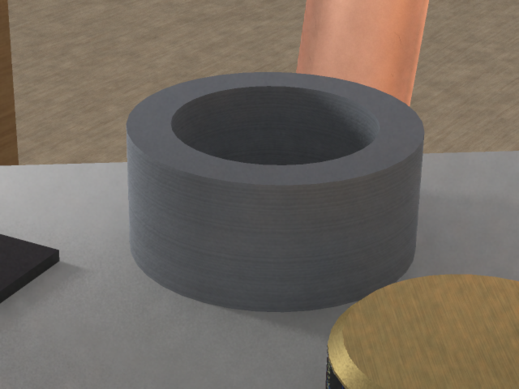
the surface at (424, 204) → the surface at (195, 126) length: 9.9 cm
the surface at (68, 288) or the surface at (102, 172) in front: the surface at (68, 288)
the surface at (138, 369) / the surface at (517, 328) distance: 12.1 cm
